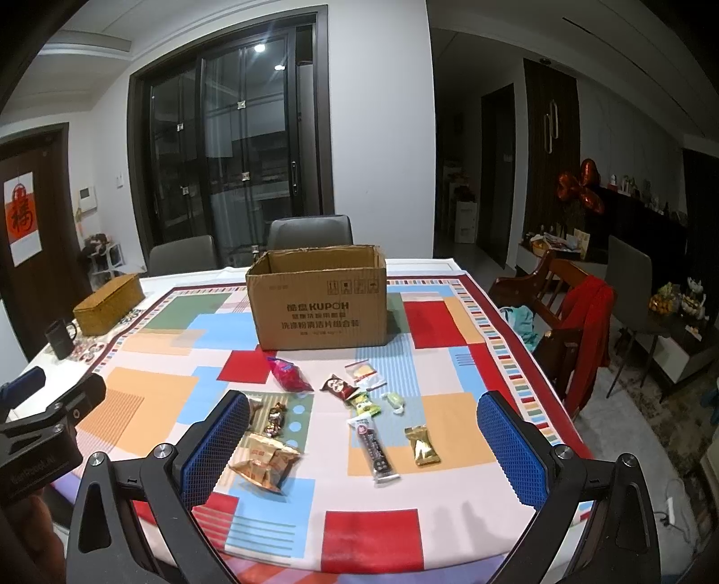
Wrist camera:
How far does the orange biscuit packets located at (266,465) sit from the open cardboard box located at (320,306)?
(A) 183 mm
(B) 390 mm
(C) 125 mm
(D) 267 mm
(D) 267 mm
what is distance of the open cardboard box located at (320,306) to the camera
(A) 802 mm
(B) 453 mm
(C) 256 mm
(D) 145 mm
(B) 453 mm
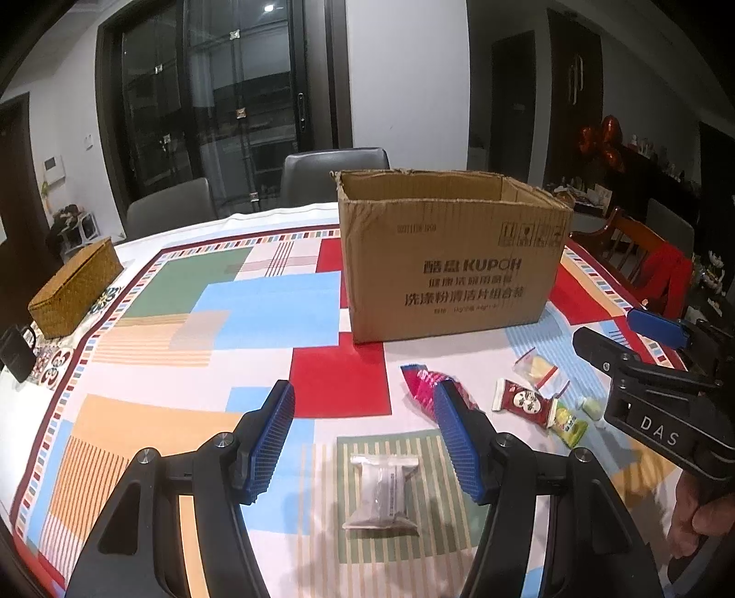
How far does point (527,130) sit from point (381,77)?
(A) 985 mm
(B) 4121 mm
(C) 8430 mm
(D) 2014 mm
(D) 2014 mm
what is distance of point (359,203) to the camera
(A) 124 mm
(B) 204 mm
(B) 204 mm
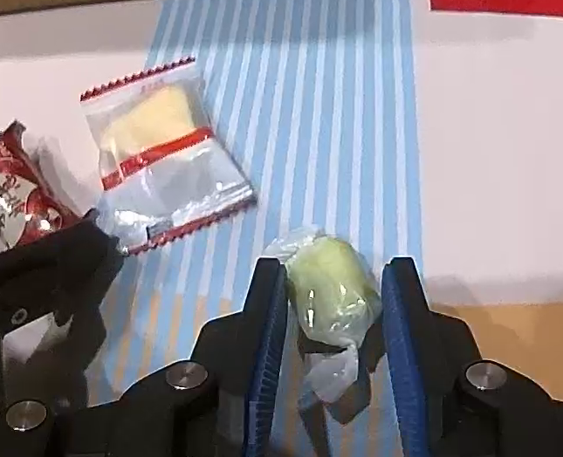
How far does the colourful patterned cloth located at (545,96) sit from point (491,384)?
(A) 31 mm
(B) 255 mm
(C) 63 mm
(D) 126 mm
(D) 126 mm
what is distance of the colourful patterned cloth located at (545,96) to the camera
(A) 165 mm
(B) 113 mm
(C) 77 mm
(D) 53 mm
(A) 165 mm
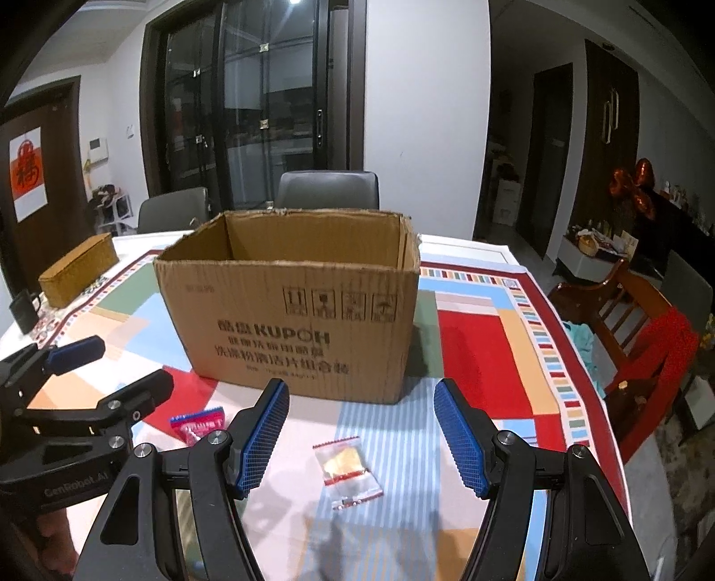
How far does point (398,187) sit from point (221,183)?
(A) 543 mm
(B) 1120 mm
(B) 1120 mm
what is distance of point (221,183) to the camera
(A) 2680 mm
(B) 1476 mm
(B) 1476 mm
